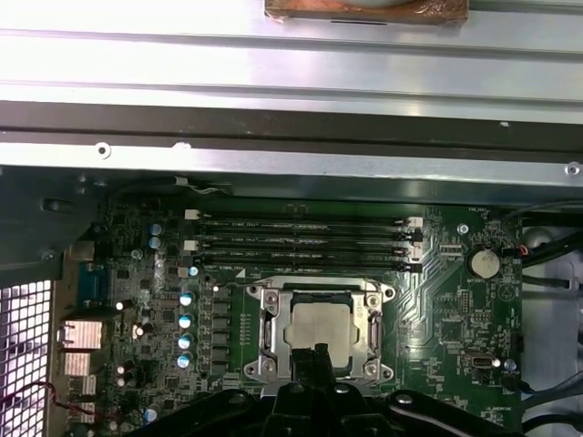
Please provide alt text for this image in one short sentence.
A black robotic gripper is positioned above a green computer motherboard inside a metal chassis.
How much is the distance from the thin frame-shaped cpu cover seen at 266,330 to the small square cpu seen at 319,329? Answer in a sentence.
The Euclidean distance from the thin frame-shaped cpu cover seen at 266,330 to the small square cpu seen at 319,329 measures 1.4 inches.
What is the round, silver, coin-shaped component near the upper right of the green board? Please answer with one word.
Battery
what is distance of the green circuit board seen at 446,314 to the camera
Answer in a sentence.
The z-distance from the camera to the green circuit board seen at 446,314 is 9.9 inches.
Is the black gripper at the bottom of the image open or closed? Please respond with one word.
Closed
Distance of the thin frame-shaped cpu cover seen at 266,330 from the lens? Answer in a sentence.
Along the camera's viewing axis, the thin frame-shaped cpu cover seen at 266,330 is 9.6 inches out.
